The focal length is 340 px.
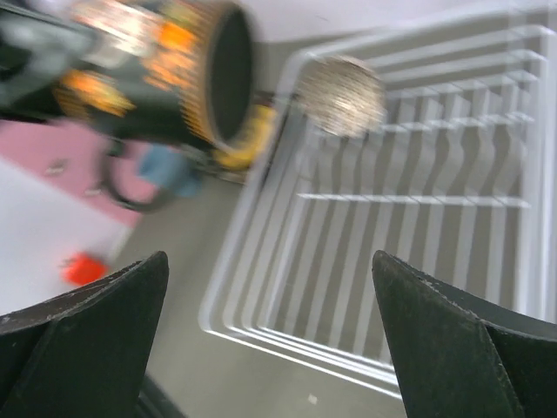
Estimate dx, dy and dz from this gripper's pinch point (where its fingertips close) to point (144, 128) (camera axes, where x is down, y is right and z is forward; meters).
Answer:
(-0.077, -0.087, 0.081)

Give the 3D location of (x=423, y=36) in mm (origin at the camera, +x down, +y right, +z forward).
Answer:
(-285, 236, 549)

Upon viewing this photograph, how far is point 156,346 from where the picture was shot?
55.7 centimetres

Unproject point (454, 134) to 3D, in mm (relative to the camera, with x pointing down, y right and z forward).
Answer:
(-100, 229, 440)

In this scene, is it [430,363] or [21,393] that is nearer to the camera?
[21,393]

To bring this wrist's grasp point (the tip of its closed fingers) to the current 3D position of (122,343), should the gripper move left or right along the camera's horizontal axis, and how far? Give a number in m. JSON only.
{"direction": "left", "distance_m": 0.044}

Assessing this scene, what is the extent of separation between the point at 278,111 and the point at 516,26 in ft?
1.228

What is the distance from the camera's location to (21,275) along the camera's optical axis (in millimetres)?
696

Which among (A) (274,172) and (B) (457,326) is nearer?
(B) (457,326)

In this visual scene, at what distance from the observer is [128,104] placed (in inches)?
8.64

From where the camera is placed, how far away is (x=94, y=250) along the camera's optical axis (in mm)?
791

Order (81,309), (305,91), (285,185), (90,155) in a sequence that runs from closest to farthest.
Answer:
(81,309), (305,91), (285,185), (90,155)

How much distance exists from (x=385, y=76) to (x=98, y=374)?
22.56 inches

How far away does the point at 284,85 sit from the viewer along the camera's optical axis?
676 mm

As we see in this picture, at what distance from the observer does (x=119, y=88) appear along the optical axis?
215mm

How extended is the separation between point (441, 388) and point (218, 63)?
0.677 ft

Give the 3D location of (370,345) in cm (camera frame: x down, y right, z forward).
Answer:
(15.0, 10.3, 38.2)

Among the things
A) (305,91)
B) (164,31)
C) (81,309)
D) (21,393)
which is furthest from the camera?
(305,91)

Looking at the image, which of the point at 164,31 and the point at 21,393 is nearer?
the point at 21,393

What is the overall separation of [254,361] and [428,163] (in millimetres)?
347

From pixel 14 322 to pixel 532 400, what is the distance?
0.105 m

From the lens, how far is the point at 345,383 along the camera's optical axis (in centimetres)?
38.1

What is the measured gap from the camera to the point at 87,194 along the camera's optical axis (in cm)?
69.7

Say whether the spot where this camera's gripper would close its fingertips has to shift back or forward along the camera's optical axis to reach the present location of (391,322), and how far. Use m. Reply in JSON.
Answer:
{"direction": "back", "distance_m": 0.022}

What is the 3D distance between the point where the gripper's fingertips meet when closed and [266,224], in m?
0.400

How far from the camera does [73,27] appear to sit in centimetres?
20.9

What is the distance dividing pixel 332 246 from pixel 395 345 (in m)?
0.341
